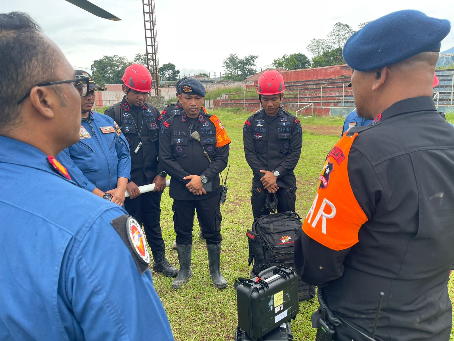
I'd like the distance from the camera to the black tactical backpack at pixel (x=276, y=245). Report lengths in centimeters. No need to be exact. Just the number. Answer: 264
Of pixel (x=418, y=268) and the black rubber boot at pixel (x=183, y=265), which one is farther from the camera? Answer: black rubber boot at pixel (x=183, y=265)
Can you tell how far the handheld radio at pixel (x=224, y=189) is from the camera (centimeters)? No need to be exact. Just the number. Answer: 303
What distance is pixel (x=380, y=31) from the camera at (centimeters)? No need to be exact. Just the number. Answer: 146
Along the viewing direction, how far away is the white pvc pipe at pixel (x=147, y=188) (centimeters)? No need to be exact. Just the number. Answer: 291
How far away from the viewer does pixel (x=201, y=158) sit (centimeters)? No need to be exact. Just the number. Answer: 293
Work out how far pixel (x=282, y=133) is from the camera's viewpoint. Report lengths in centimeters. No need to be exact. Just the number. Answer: 318
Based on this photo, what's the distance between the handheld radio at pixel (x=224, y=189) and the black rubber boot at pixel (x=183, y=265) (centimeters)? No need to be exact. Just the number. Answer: 68
